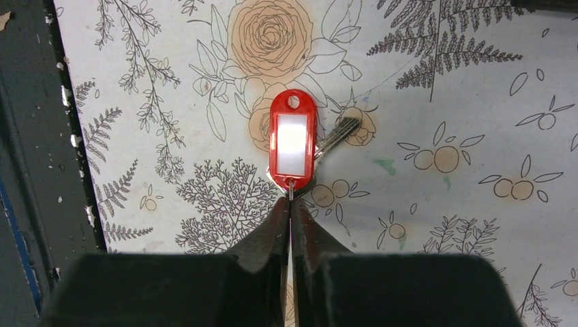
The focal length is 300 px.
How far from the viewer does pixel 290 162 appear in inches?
5.64

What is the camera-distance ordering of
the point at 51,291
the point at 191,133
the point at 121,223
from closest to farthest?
the point at 191,133 → the point at 121,223 → the point at 51,291

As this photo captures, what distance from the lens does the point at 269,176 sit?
0.508 feet

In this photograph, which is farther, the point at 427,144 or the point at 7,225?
the point at 7,225

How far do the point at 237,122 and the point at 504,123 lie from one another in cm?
12.3

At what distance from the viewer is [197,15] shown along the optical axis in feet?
0.453

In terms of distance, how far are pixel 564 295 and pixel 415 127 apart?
0.113 metres

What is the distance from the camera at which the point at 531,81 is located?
0.121 meters

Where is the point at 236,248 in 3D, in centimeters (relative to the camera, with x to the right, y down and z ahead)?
(-1.6, 2.3, 8.4)

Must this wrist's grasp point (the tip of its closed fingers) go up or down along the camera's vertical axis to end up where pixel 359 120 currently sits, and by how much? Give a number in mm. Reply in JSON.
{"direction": "up", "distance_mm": 40}

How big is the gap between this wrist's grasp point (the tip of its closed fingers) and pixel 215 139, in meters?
0.051

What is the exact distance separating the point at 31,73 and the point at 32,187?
0.072 m

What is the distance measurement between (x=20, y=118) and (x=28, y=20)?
0.186 feet

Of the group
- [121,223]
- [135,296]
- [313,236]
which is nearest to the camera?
[135,296]

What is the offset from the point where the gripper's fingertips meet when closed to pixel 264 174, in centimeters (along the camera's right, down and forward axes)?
(-1.4, -1.4, 0.6)

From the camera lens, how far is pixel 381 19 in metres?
0.125

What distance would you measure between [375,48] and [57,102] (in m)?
0.174

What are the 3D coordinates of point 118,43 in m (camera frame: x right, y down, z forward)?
(-0.089, -0.063, 0.149)

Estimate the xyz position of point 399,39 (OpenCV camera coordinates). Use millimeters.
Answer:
(46, -55, 125)

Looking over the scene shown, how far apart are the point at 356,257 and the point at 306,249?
4.9 cm

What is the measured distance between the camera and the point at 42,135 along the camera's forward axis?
173 mm

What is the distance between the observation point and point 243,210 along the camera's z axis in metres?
0.164

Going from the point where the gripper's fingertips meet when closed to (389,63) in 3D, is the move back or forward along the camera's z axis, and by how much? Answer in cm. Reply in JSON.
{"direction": "back", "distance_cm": 2.0}

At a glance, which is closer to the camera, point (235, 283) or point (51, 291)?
point (235, 283)

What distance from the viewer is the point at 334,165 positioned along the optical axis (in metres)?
0.147

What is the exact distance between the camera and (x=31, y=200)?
0.189 metres

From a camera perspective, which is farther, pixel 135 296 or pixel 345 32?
pixel 345 32
